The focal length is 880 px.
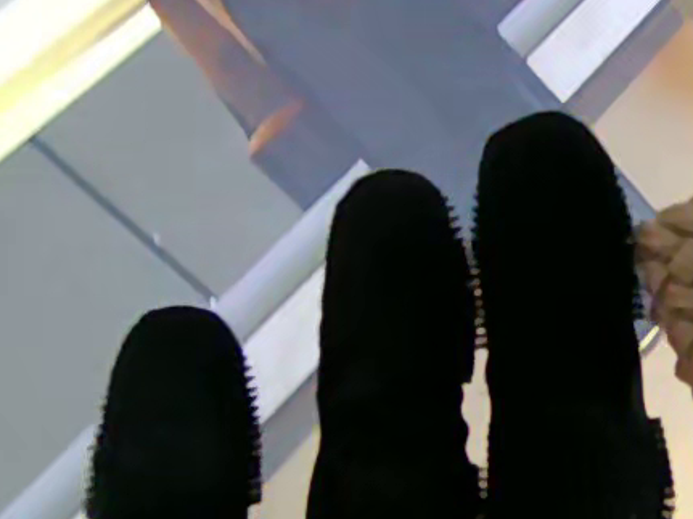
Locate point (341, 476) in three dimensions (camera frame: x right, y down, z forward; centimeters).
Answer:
(0.0, 2.6, 10.5)

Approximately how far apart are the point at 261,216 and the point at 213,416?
0.833 ft

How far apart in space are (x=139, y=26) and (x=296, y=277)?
0.110 meters

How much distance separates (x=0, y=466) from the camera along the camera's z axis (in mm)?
337

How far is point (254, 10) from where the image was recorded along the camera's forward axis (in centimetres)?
37.3

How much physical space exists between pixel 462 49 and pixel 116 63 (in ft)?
0.453

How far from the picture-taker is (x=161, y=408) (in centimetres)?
11.4

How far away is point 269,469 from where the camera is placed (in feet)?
1.163

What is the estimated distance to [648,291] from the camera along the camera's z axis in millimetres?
99

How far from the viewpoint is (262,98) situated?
0.370 metres

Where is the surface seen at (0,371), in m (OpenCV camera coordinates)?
(-0.116, 0.040, 0.341)

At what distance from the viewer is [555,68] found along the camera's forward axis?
39.8 cm

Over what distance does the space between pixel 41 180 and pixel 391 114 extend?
0.133 m

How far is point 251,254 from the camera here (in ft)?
1.187

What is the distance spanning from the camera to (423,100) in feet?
1.255

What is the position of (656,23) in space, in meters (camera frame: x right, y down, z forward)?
(0.152, -0.116, 0.415)

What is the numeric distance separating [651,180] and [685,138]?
30mm
